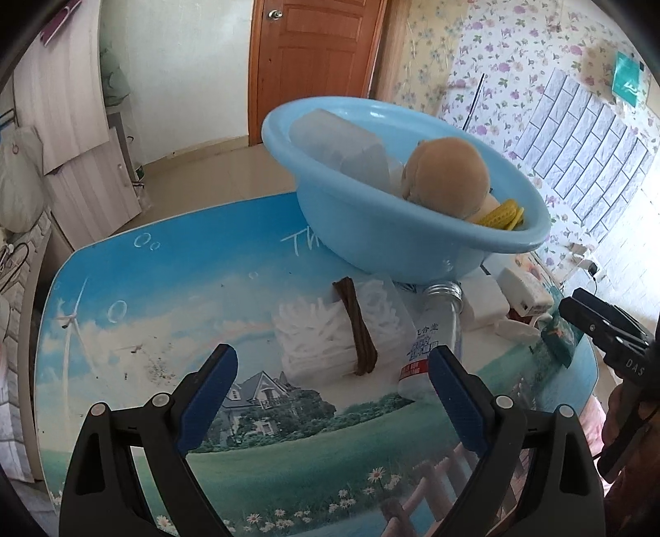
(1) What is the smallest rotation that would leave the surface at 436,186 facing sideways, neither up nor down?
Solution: approx. 25 degrees
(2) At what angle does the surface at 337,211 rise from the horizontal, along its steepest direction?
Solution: approx. 73 degrees
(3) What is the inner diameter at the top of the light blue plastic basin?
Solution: approx. 24.1 cm
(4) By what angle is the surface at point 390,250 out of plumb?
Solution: approx. 18 degrees
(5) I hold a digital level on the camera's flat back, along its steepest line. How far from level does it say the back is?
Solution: approx. 41 degrees
